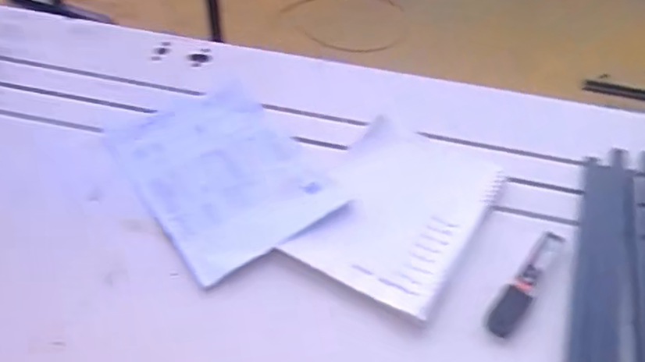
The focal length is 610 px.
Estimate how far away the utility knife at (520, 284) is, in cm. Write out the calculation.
Edge pixels: (558, 235), (492, 334)
True span across the line of sight ≈ 13.5 cm
Span in pixels = sqrt((558 - 492)^2 + (334 - 235)^2) = 119 px
Depth = focal length * true span / span in pixels = 610 * 13.5 / 119 = 69.2 cm
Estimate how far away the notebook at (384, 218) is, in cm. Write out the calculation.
Edge pixels: (435, 143), (352, 288)
True span across the line of sight ≈ 20.6 cm
Span in pixels = sqrt((435 - 352)^2 + (288 - 143)^2) = 167 px
Depth = focal length * true span / span in pixels = 610 * 20.6 / 167 = 75.2 cm
